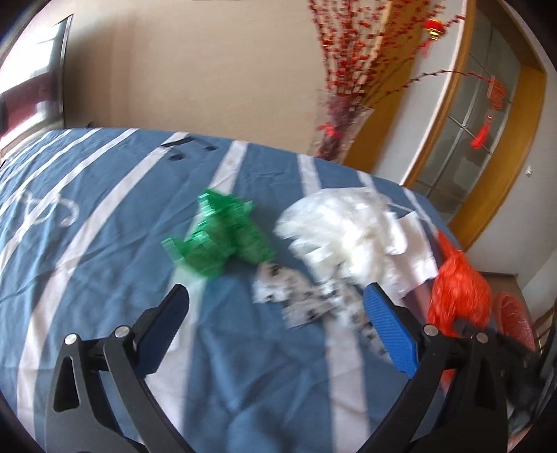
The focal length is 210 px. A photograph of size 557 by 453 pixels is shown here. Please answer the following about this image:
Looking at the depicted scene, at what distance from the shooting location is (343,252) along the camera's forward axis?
19.4 cm

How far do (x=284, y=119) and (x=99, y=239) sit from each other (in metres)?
0.738

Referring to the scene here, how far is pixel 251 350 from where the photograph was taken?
0.452 feet

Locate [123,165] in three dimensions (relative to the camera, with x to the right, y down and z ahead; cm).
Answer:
(-24.3, -9.9, 26.6)

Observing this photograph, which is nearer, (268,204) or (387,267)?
(387,267)

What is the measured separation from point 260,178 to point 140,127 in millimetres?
788

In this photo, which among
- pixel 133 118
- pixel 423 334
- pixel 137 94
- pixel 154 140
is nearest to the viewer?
pixel 423 334

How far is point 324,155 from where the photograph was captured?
1.610 feet

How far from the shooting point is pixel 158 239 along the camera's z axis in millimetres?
188

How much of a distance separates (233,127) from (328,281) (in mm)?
749

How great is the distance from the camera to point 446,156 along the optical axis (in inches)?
41.26

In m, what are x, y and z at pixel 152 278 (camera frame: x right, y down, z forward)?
(-0.107, 0.043, 0.157)

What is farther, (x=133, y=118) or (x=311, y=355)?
(x=133, y=118)

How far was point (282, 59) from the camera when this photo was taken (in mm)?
573

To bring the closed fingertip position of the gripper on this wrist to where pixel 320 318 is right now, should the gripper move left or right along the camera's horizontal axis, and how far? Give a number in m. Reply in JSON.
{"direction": "right", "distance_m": 0.038}

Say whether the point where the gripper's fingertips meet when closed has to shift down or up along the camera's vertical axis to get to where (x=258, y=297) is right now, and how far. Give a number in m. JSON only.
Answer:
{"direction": "down", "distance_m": 0.023}

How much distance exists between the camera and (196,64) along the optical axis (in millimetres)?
569

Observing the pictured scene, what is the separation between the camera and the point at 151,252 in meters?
0.176

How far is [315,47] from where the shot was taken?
53.4 centimetres

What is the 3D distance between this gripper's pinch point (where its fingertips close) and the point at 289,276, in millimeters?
56

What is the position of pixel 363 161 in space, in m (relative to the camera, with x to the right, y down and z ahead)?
(0.365, -0.281, 0.816)

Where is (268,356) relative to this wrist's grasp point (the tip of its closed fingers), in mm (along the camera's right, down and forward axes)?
(-6, 59, 7)

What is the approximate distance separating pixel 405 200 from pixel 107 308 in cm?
52.4

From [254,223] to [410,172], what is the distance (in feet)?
3.016

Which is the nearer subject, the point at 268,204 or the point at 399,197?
the point at 268,204

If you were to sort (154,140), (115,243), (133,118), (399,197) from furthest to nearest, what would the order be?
(133,118) > (399,197) > (154,140) > (115,243)

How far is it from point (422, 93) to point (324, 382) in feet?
3.237
